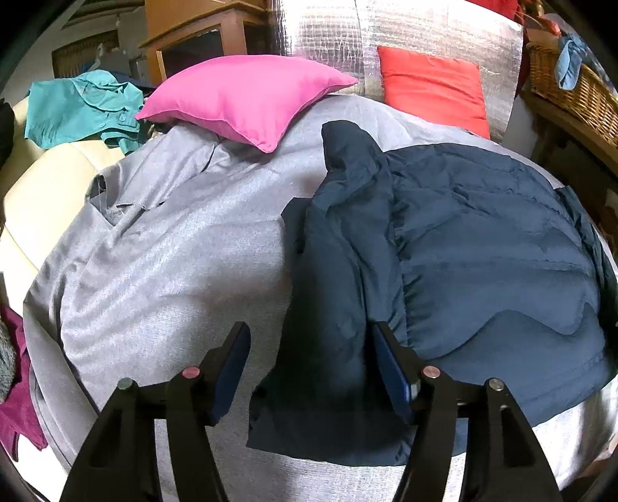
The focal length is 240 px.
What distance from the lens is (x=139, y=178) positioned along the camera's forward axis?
35.4 cm

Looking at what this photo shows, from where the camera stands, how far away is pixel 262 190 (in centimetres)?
32.7

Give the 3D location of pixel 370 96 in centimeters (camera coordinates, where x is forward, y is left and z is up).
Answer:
(75.7, -24.9, 67.9)

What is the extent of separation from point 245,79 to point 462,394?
1.622 ft

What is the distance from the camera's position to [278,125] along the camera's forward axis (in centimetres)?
34.8

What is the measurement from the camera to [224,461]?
12.5 cm

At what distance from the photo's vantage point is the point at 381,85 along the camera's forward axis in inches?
27.82

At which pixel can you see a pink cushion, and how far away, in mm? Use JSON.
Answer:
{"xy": [247, 100], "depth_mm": 320}

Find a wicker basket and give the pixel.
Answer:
[587,100]

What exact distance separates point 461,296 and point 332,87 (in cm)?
52.9

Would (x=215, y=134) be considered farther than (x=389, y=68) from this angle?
No

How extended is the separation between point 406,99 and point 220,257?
2.438ft

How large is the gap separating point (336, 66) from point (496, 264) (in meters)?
0.95

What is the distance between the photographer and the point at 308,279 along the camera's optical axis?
0.449ft

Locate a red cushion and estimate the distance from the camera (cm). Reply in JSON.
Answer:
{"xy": [433, 91], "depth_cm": 54.8}

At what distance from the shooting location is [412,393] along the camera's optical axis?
0.210 feet

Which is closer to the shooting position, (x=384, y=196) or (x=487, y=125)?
(x=384, y=196)

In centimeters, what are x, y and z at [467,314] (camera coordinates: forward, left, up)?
(11.8, -9.5, -3.0)

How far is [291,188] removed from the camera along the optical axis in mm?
326

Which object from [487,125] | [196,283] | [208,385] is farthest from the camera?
[487,125]

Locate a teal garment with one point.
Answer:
(81,108)

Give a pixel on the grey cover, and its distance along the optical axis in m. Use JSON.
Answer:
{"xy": [162, 247], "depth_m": 0.263}
